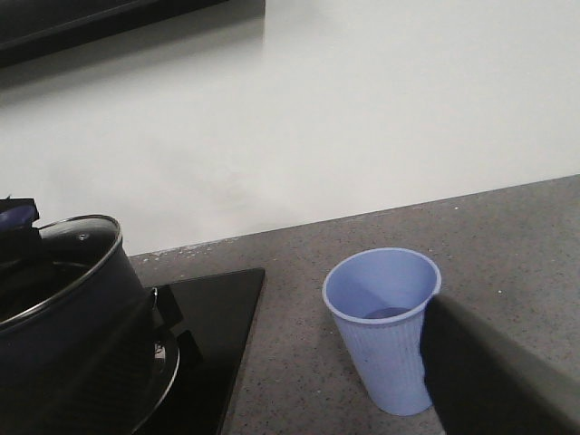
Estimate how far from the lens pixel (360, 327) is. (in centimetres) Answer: 28.9 cm from the camera.
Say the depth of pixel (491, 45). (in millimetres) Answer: The camera is 508 mm from pixel (491, 45).
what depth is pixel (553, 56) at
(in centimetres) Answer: Pixel (553, 56) sits about 50.8 cm away.
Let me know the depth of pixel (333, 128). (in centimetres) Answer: Approximately 57.2 cm.
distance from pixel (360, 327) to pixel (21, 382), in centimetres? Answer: Approximately 23.9 cm.
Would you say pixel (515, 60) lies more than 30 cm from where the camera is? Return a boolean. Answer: true
